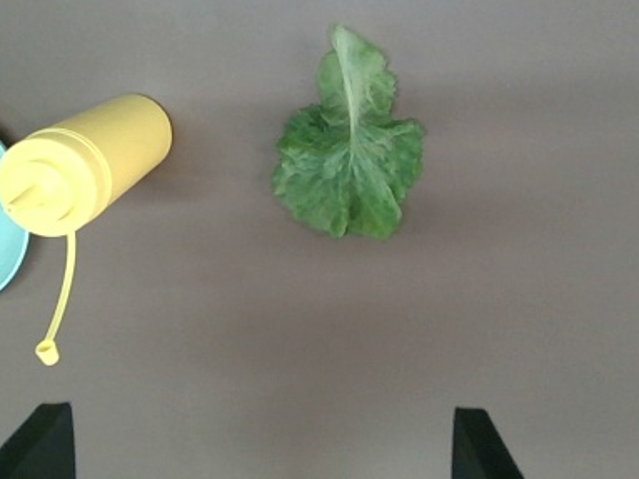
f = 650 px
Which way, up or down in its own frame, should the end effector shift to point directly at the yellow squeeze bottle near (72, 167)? Move the gripper up.
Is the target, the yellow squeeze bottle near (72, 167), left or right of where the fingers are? left
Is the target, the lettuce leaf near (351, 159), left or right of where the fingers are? right
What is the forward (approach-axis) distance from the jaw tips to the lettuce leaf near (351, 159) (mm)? About 359 mm.
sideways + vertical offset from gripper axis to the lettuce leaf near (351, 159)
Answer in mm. Move the gripper 45 mm to the right and 41 mm up.
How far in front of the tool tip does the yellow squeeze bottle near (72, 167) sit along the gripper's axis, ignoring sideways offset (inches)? 8.7 in in the pointing direction.
